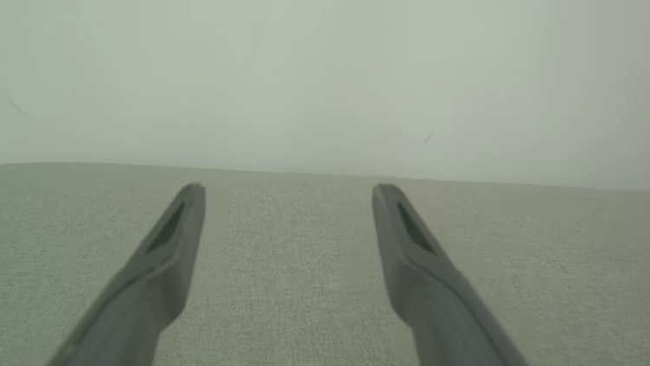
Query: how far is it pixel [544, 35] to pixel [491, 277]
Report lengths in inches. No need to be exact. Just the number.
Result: 16
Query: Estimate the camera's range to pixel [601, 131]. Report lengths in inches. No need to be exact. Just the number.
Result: 26
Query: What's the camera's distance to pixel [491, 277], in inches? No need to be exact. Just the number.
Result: 13
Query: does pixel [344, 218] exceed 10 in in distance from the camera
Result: Yes.
